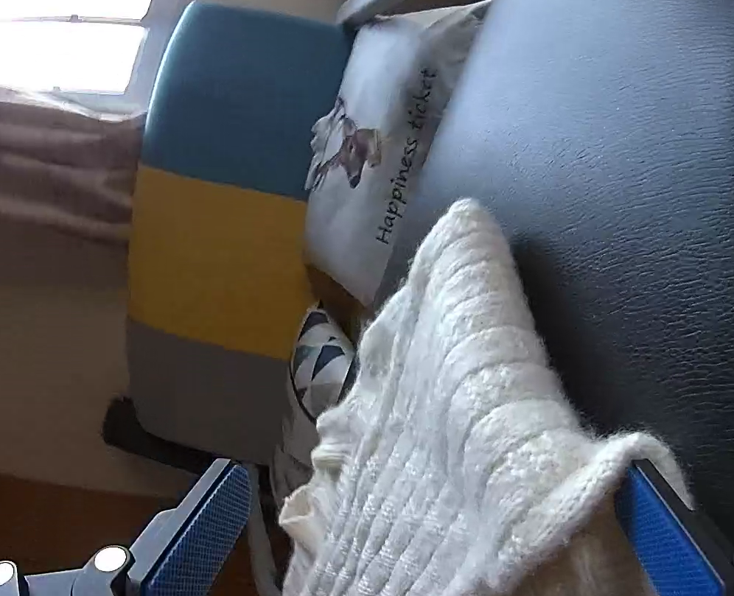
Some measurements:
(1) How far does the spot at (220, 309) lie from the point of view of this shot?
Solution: Estimated at 103.3 cm.
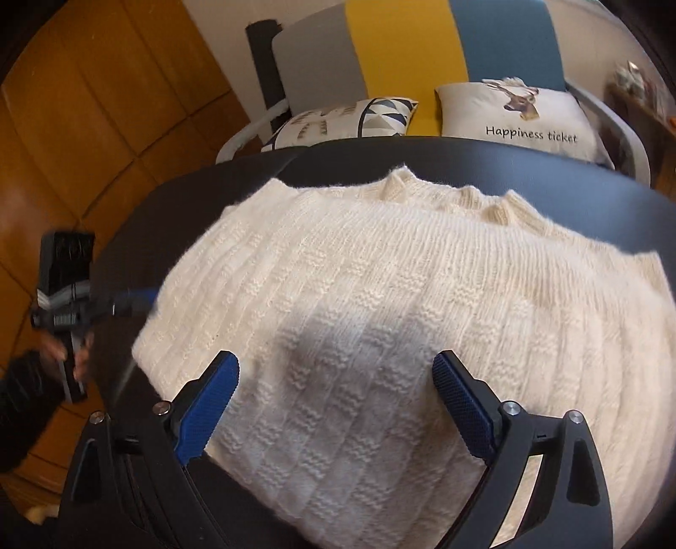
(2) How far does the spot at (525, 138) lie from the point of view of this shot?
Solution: Estimated at 46.2 cm.
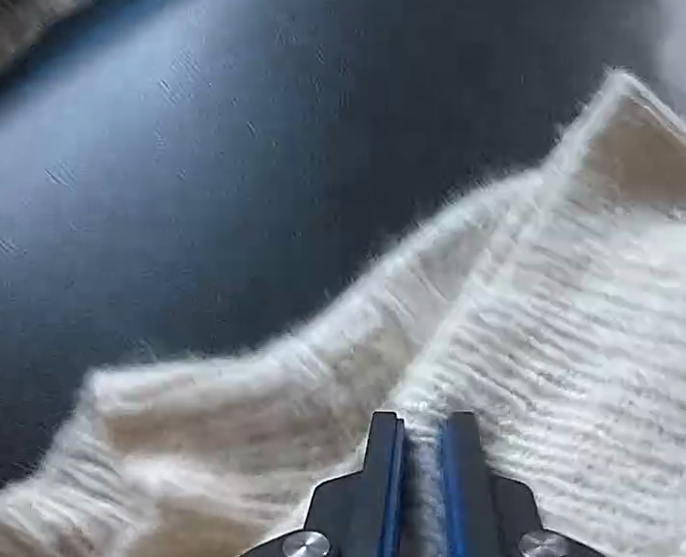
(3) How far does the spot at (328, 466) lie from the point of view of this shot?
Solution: Estimated at 12.7 cm.
